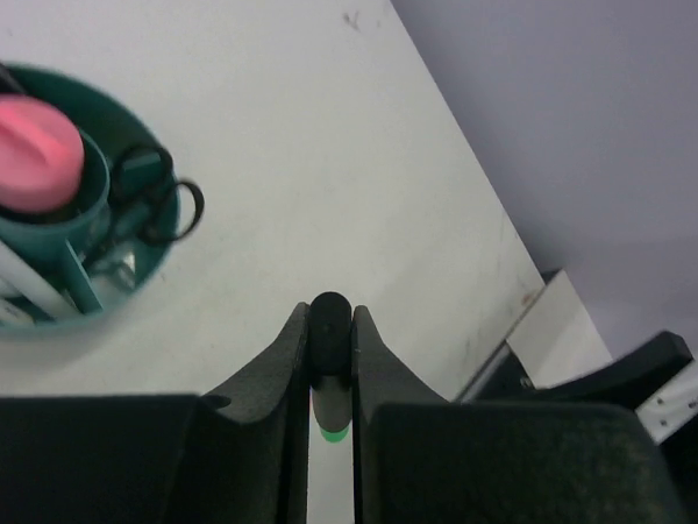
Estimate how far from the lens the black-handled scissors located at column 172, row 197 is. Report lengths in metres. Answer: approximately 0.280 m
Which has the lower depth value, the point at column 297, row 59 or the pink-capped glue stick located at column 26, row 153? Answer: the pink-capped glue stick located at column 26, row 153
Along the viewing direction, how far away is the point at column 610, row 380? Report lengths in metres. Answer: approximately 0.249 m
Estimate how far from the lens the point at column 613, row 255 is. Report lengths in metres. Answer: approximately 0.621 m
